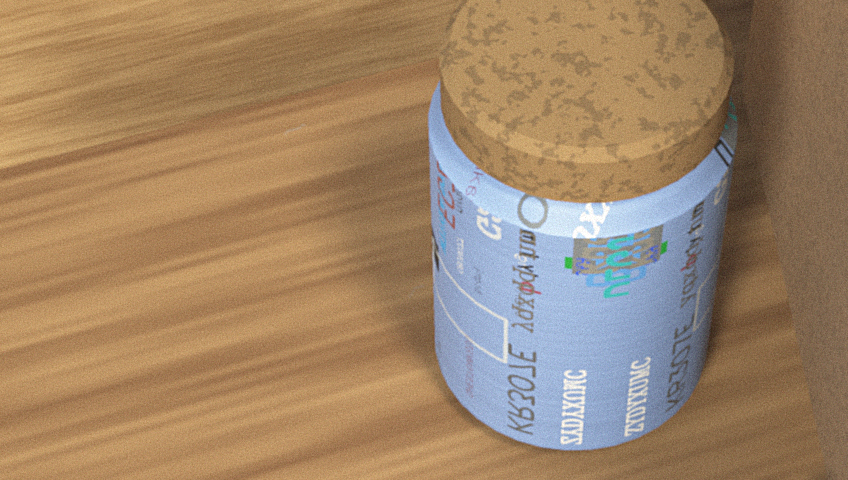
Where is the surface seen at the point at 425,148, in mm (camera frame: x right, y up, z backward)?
(0, 23, -488)

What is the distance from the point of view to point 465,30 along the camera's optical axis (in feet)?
1.237

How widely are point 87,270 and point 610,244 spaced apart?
0.148 meters

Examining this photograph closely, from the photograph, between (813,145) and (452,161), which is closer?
(452,161)

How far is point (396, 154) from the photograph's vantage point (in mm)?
487

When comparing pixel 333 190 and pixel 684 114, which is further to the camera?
pixel 333 190

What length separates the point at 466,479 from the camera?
42.6cm

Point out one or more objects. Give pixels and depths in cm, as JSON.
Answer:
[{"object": "jar", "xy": [578, 211], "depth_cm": 36.9}]

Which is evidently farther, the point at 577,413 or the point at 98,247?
the point at 98,247

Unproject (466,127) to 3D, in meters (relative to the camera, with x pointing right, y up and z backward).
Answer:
(0.008, 0.021, -0.367)

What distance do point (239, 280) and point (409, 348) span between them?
0.045m

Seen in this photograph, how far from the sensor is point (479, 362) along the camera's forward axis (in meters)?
0.413

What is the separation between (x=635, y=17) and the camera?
37.8cm

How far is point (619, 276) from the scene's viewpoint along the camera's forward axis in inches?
14.92

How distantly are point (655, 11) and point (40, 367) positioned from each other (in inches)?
6.48

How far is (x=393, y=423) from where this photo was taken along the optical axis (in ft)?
1.430

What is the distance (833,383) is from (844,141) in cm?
5.4

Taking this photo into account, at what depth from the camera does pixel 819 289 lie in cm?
42.2
